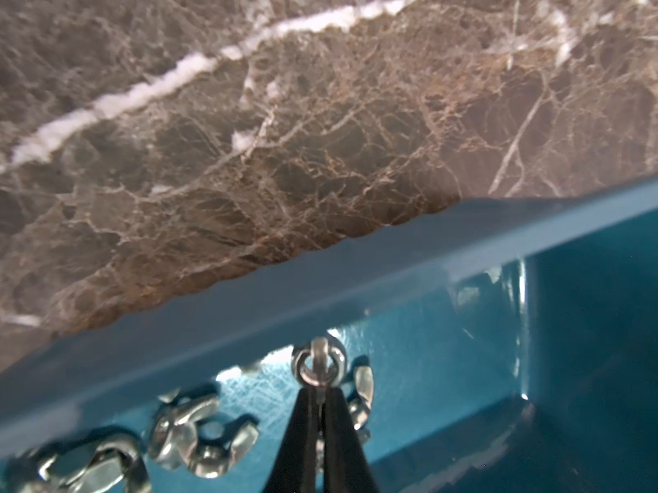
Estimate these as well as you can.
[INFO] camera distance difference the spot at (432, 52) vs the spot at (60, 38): 2.8 centimetres
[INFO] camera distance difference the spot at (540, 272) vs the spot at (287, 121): 3.4 centimetres
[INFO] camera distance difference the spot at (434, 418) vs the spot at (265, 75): 5.2 centimetres
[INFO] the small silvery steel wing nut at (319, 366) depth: 11.2 centimetres
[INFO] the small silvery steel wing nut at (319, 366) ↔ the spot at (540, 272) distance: 10.8 centimetres
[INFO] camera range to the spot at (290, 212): 10.3 centimetres
